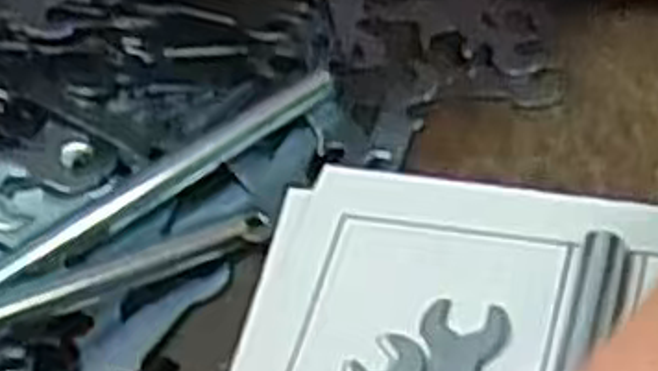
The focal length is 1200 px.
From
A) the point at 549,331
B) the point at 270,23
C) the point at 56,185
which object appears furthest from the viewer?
the point at 270,23

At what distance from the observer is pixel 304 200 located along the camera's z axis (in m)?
0.480

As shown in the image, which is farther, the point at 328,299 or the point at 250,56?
the point at 250,56

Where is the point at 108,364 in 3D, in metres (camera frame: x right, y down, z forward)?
(-0.085, 0.069, 0.460)

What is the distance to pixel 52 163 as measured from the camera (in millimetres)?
522

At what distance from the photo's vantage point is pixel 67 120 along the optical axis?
0.523m

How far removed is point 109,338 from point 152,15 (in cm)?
15.5

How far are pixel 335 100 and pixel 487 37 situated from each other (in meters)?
0.077

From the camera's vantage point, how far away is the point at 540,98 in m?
0.523

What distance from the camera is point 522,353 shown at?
0.416m

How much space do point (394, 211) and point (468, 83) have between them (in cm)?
9.9

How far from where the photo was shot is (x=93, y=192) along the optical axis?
20.59 inches

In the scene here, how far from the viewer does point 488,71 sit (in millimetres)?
539

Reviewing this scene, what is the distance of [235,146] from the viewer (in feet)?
1.696

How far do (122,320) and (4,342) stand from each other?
0.158 ft

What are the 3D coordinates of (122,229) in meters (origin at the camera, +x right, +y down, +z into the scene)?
(-0.084, 0.018, 0.495)

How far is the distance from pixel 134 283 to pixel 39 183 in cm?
6.4

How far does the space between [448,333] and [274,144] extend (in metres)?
0.142

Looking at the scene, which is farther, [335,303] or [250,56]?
[250,56]

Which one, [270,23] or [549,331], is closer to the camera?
[549,331]

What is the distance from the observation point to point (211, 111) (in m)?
0.544

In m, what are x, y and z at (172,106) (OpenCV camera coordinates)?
(-0.070, -0.035, 0.542)

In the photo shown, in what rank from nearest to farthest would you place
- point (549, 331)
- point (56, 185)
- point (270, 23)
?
point (549, 331)
point (56, 185)
point (270, 23)
